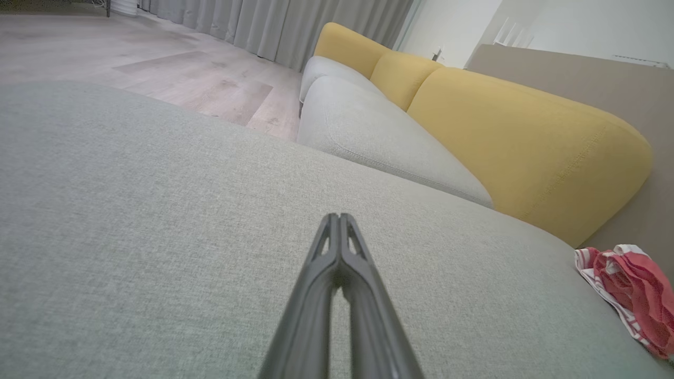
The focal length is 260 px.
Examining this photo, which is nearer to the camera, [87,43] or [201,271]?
[201,271]

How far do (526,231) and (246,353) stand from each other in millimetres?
550

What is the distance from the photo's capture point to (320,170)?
340 millimetres

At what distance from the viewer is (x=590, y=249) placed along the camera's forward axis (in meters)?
0.41

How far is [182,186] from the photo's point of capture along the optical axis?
215mm

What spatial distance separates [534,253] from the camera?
0.40m

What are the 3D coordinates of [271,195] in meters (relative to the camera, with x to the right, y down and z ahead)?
(-0.063, -0.005, 0.249)

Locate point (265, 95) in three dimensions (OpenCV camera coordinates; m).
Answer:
(-0.520, -0.766, 1.862)

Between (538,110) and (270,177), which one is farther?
(538,110)

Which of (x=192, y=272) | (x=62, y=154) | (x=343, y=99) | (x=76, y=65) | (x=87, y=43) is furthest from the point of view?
(x=87, y=43)

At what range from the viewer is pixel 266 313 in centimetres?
15.7

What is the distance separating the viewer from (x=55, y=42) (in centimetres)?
122.5

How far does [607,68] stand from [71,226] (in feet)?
4.76

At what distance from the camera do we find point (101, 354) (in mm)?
112

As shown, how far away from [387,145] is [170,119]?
1.626ft

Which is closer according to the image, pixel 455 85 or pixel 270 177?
pixel 270 177

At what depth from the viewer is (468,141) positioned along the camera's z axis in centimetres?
100.3

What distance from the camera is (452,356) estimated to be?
184mm

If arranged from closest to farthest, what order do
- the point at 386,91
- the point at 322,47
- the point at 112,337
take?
1. the point at 112,337
2. the point at 386,91
3. the point at 322,47

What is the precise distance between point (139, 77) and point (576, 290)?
1807 millimetres

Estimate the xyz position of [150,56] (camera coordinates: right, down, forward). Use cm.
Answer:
(-119.7, -92.9, 160.2)

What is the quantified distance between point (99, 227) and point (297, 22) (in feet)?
11.87

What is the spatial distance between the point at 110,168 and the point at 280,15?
3.54 meters
